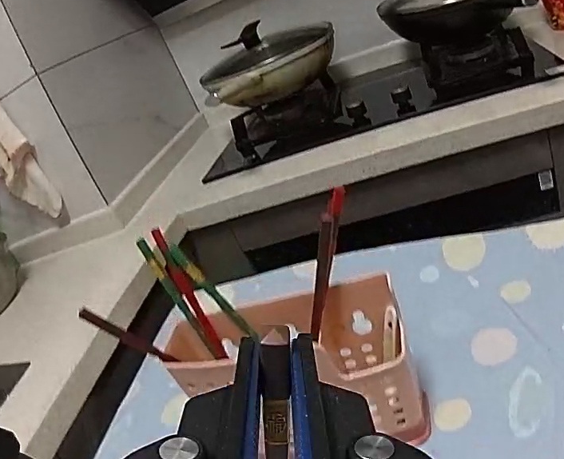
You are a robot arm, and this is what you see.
Which one's further back, the spot at (340, 9) or the spot at (124, 142)? Answer in a sentence.

It would be the spot at (340, 9).

Tell me how far it is between the spot at (124, 142) and the spot at (91, 254). Tell me briefly.

About 10.9 inches apart.

camera to the spot at (91, 254) distance pls
Tell me briefly.

36.0 inches, roughly.

From this vantage point, how far off is the spot at (110, 212)? Tell me briefly.

Maybe 37.1 inches.

